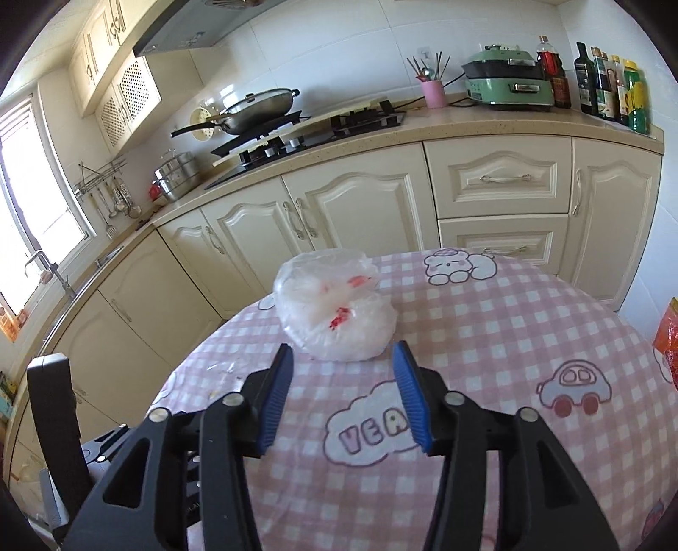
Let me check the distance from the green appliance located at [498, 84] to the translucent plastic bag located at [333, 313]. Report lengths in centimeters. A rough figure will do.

roughly 74 cm

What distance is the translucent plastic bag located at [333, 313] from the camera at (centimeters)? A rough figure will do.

That's 21 cm.

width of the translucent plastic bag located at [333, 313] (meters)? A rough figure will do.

Maybe 0.09 m.

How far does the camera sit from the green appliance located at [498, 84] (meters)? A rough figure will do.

Around 0.45 m.

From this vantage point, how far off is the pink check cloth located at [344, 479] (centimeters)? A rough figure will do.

Somewhere near 14 cm.

